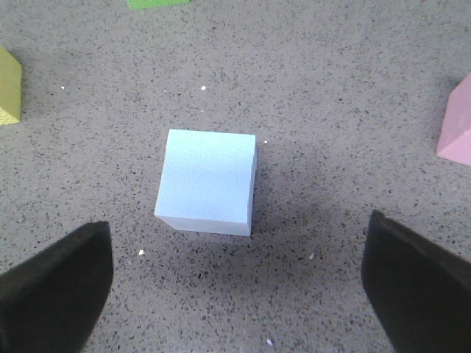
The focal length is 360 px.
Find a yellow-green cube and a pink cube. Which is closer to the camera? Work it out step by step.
Yellow-green cube: at (8, 87), depth ~ 32.2 cm
Pink cube: at (456, 129), depth ~ 26.7 cm
Comparison: 26.7 < 32.2
Closer to the camera: pink cube
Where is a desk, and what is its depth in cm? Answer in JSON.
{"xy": [331, 88], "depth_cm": 32.2}
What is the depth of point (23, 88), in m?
0.345
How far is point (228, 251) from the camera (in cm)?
27.9
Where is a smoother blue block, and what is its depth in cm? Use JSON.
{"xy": [207, 182], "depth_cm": 23.4}
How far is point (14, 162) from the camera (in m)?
0.319
